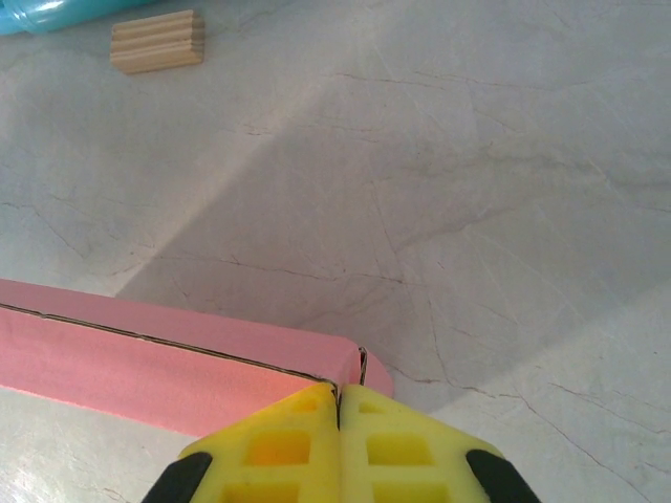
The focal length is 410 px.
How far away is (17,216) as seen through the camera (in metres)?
0.293

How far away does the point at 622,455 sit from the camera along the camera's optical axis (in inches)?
7.55

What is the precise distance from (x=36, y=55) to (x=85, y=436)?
0.904 ft

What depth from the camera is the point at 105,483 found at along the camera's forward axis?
10.02 inches

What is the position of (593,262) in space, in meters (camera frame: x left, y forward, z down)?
(-0.131, 0.203, 0.005)

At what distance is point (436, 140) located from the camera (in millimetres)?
227

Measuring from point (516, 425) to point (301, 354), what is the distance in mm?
152

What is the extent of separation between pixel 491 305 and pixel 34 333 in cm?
19.4

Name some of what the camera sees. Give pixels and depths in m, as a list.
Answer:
- paper box (158, 362): 0.108 m

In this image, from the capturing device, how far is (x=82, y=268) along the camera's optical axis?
0.275 metres

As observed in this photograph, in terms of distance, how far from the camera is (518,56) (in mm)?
221

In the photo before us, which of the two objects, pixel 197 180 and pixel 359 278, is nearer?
pixel 359 278

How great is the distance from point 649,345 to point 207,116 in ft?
0.900

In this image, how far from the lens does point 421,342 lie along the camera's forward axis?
218 millimetres

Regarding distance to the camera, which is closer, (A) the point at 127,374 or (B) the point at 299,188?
(A) the point at 127,374

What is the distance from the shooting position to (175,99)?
271 mm

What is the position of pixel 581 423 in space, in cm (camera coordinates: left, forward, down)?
(-12.1, 19.7, 8.3)
